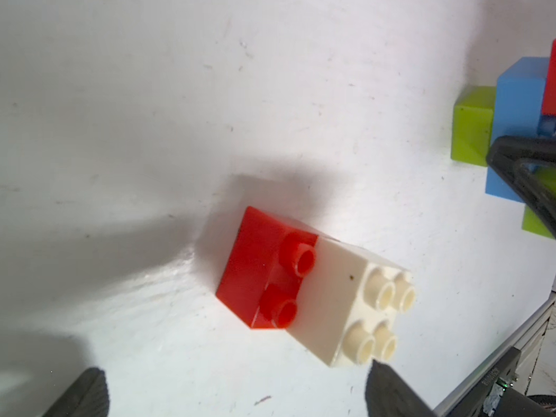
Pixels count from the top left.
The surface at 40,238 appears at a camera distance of 77mm.
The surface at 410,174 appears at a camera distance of 184mm.
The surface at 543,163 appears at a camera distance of 185mm.
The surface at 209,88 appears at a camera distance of 93mm.
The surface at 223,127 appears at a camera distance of 100mm.
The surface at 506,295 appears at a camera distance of 409mm.
